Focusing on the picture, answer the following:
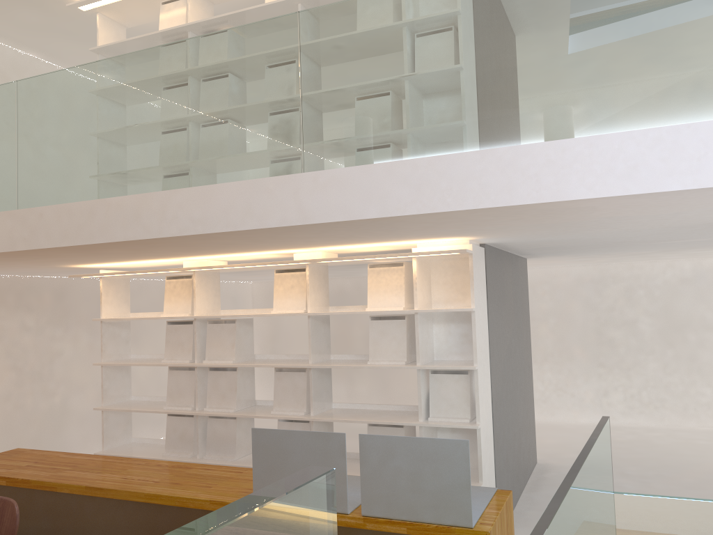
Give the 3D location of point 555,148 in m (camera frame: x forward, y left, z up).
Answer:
(2.23, -0.72, 0.43)

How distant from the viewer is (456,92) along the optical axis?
2.50 m

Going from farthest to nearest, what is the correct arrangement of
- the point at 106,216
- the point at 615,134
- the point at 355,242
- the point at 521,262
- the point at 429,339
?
the point at 521,262 → the point at 429,339 → the point at 355,242 → the point at 106,216 → the point at 615,134

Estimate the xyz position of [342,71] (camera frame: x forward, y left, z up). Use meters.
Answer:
(2.70, 0.06, 0.86)

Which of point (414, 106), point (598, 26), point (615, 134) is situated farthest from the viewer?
point (414, 106)

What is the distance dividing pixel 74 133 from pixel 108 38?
196 centimetres

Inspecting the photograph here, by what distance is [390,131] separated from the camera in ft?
8.54

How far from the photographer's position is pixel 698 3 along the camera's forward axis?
216 cm

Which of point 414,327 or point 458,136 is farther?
point 414,327

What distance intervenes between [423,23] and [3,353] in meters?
4.67

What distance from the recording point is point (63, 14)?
5.00 m

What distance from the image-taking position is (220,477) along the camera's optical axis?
3181 mm

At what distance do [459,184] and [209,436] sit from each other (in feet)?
9.28

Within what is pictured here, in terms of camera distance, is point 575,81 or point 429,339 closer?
point 575,81

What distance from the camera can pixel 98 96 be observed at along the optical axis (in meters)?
3.26

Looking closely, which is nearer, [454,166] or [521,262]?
[454,166]

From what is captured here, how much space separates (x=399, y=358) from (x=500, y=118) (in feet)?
5.85

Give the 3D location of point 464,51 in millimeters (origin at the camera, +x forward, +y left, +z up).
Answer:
(2490, -434, 872)

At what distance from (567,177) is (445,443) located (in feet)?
3.61

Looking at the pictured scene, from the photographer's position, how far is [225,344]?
14.0 ft

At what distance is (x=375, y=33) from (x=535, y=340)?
5505mm

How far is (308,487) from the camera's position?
459 mm

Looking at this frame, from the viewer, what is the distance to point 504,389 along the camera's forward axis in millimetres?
4227
